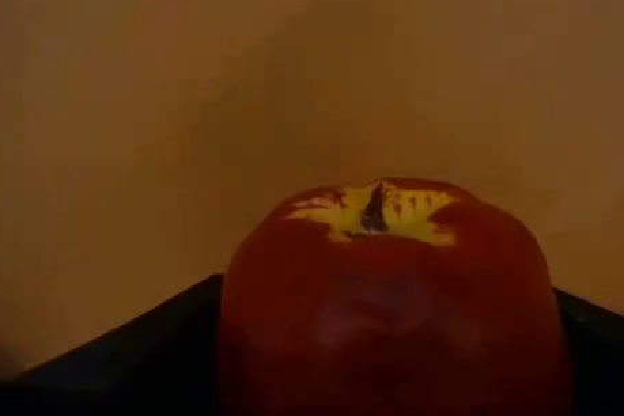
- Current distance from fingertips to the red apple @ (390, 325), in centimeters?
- 4.3 centimeters.
